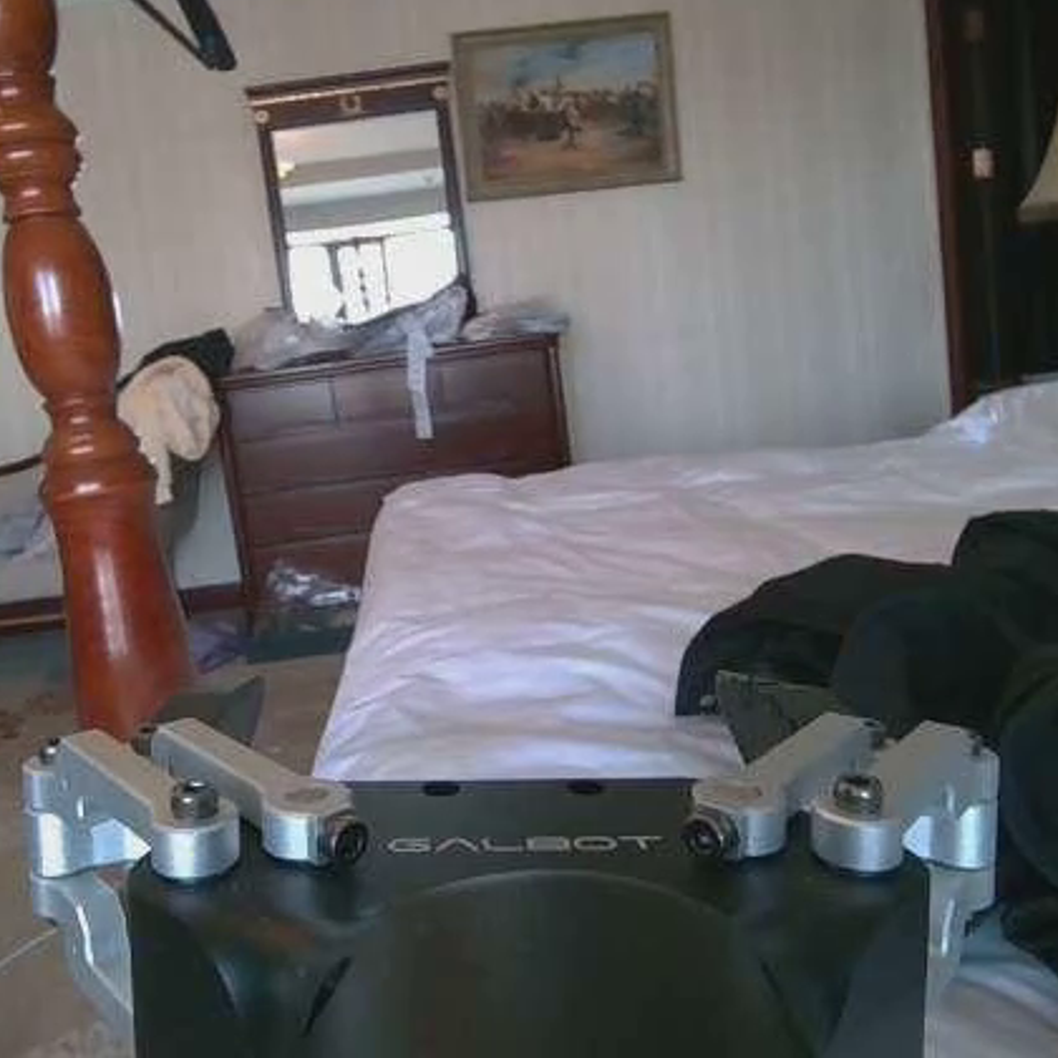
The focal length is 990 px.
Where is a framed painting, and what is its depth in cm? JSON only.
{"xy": [568, 107], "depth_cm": 371.2}
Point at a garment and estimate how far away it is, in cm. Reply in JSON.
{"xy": [170, 409], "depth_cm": 303.3}
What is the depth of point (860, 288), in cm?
383.3
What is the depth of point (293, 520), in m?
3.363
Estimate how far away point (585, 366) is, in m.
3.838
